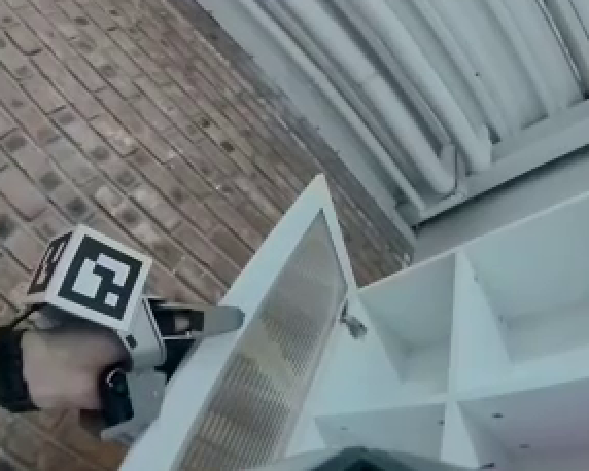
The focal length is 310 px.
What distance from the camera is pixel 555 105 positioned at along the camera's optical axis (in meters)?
1.021

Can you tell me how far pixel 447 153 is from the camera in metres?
1.267

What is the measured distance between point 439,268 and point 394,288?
121 mm

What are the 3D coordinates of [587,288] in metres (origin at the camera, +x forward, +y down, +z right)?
(0.431, 0.080, 0.564)

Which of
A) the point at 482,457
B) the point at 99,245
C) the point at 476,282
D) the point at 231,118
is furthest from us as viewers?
the point at 231,118

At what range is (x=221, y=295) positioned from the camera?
66.4cm

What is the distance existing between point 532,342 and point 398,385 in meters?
0.336

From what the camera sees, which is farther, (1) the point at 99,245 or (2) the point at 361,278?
(2) the point at 361,278

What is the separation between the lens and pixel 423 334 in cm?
68.7

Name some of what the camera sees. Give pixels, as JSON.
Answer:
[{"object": "door", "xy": [266, 342]}]

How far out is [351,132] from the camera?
1.279 meters

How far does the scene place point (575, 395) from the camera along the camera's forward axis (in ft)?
0.704

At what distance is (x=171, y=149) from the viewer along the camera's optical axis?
74.9 cm

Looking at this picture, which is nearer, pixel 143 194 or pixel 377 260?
pixel 143 194

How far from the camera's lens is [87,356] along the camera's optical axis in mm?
229

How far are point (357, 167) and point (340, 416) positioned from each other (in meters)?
1.020

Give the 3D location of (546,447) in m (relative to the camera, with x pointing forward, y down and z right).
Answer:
(0.284, 0.301, 0.356)

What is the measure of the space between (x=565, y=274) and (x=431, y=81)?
0.722 meters
